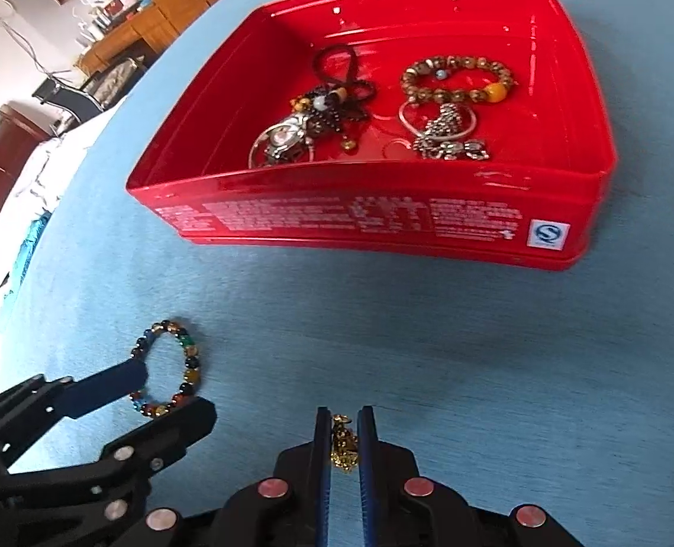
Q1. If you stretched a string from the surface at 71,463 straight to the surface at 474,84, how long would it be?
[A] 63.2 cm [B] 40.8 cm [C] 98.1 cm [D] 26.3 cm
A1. B

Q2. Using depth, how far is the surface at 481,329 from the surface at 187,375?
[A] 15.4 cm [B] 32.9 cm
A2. A

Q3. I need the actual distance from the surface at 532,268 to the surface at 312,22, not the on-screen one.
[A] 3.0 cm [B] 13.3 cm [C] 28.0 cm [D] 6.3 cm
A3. C

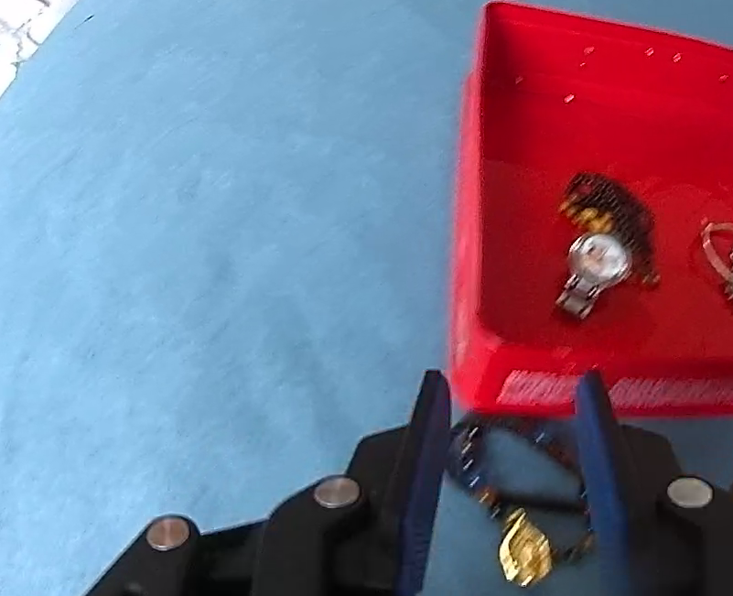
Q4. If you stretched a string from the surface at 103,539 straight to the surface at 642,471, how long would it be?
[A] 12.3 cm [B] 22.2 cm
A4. B

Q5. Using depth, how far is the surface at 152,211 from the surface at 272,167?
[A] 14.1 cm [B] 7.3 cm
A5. B

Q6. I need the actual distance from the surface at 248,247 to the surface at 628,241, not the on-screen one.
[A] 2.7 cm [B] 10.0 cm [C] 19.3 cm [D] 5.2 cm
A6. C

